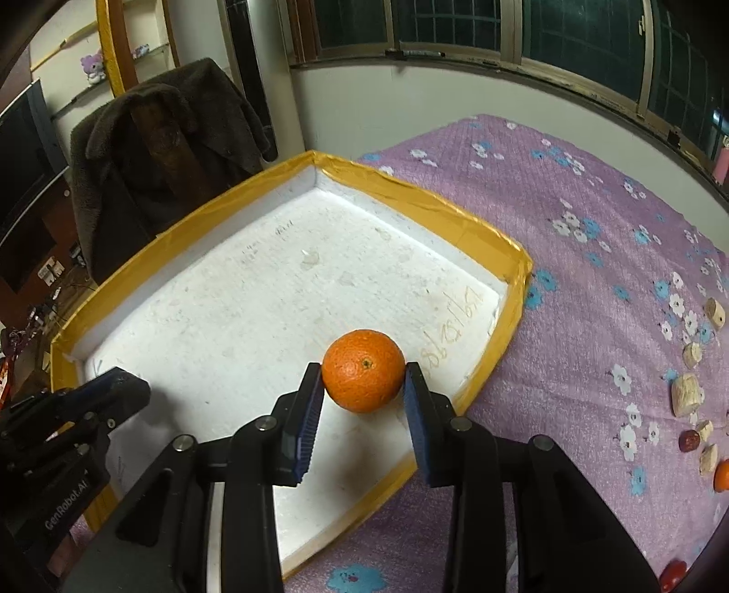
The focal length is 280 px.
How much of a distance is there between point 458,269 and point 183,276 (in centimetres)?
22.6

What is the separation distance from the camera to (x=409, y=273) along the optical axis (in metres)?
0.201

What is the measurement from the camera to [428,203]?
0.647ft

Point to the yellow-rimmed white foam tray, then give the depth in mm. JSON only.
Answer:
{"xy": [424, 201], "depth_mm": 199}

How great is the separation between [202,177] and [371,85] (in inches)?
42.43

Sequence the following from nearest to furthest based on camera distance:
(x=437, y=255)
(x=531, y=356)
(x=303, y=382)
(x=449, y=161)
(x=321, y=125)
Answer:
(x=303, y=382), (x=531, y=356), (x=437, y=255), (x=449, y=161), (x=321, y=125)

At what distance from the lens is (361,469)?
0.126m

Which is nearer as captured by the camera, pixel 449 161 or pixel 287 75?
pixel 449 161

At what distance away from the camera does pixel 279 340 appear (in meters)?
0.173

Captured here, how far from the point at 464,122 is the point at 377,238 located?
1.349ft

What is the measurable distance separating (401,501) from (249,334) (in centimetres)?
13.9

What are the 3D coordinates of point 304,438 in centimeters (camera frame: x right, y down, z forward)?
(-1.7, 4.2, 7.6)

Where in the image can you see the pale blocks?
(686, 395)

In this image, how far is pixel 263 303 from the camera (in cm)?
19.1

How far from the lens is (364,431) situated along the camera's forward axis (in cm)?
13.9

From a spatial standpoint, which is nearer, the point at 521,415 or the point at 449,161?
the point at 521,415

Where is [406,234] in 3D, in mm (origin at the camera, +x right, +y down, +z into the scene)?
(37, -53, 221)

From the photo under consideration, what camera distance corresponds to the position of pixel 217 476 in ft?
0.206

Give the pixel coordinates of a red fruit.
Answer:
(672, 576)

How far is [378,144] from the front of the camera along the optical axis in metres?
1.478

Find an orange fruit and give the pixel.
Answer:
(722, 475)
